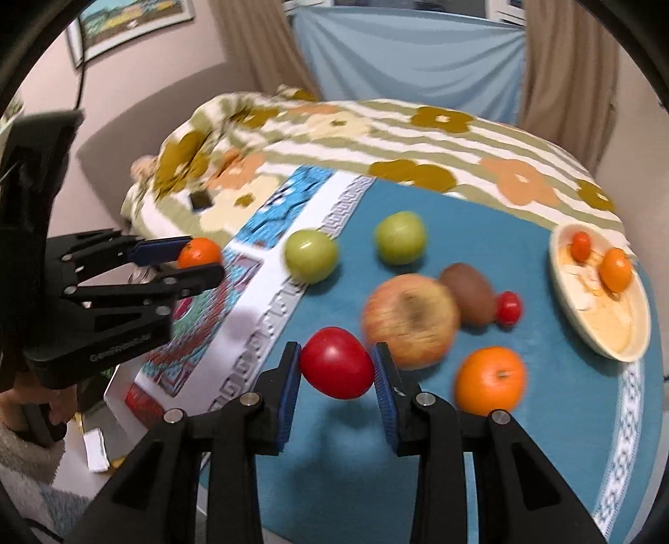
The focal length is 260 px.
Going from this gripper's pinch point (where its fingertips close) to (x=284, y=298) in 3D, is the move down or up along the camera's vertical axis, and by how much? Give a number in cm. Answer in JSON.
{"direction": "up", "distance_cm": 2.4}

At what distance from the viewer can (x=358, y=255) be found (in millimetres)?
272

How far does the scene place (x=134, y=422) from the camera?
0.577ft

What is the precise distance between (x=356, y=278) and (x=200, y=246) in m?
0.15

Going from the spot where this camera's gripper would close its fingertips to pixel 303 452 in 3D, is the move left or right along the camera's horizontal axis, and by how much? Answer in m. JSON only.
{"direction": "left", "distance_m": 0.026}

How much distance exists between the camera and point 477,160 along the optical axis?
0.66 m

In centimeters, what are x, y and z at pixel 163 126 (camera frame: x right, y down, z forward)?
(-79.8, -74.7, 81.7)

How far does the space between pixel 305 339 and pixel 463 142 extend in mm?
909

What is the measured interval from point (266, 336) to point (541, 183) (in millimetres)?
902

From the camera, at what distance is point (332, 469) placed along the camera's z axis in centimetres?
15.9

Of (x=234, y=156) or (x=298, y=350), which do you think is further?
(x=234, y=156)

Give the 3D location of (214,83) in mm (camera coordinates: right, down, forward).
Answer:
(-672, -1133, 968)

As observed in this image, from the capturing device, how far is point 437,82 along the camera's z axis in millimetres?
993

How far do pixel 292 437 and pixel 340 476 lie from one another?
50 mm

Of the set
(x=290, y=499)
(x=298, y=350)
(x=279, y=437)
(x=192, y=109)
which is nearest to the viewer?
(x=279, y=437)

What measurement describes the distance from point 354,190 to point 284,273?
15.9 cm

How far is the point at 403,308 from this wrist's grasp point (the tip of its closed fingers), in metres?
0.06

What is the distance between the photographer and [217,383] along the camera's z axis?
0.21 m

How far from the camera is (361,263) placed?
266mm

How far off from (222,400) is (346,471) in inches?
4.87

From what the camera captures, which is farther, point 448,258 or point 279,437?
point 448,258

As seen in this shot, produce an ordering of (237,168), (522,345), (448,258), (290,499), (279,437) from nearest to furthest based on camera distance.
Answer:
(279,437)
(290,499)
(522,345)
(448,258)
(237,168)

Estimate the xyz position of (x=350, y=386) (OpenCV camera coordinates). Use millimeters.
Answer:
(6, 42, 102)

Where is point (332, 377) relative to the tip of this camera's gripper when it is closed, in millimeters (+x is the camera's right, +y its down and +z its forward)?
(-2, 1, -28)

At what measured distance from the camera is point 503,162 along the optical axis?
652 millimetres

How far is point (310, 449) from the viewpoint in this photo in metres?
0.17

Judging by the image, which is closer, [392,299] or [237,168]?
[392,299]
